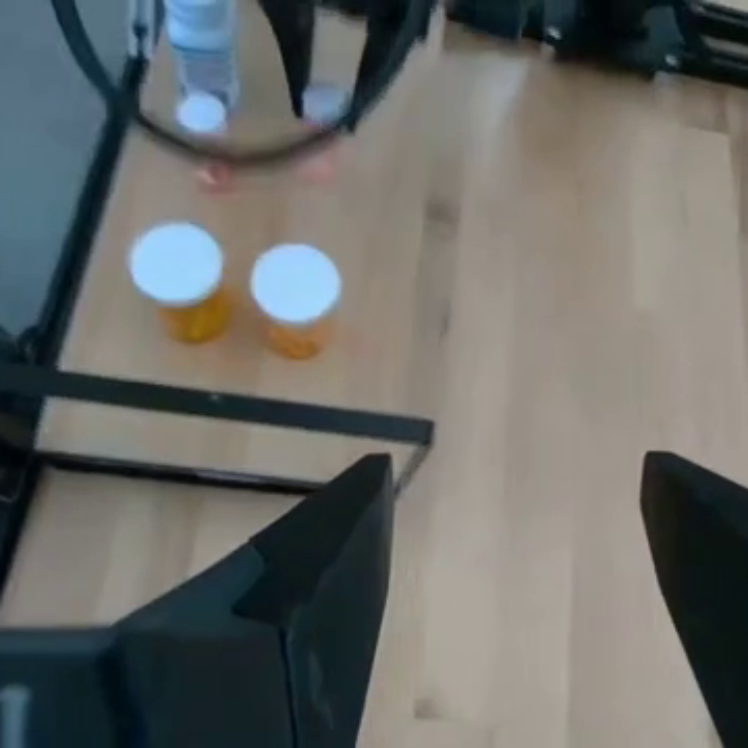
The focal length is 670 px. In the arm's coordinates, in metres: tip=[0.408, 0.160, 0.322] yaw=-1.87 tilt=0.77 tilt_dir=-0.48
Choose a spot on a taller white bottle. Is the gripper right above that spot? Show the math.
Taller white bottle: at (208, 61)
Going straight down, the gripper lands at: (383, 597)
Offset right in the image: about -0.128 m
Offset up in the image: about 0.302 m
Image right, in the arm's axes = (cos(yaw), sin(yaw)) = (cos(-1.87), sin(-1.87)) = (-0.295, -0.956)
Image up, in the arm's axes = (-sin(yaw), cos(yaw)) = (0.956, -0.295)
Move = offset right * image right + offset up * image up = -0.128 * (-0.295, -0.956) + 0.302 * (0.956, -0.295) = (0.326, 0.033) m
Goal = tip + move = (0.408, 0.160) + (0.326, 0.033) = (0.734, 0.193) m
Length of the move = sqrt(0.326^2 + 0.033^2) = 0.328 m
Lined up (within 0.02 m)? 0.328 >= 0.02, so no
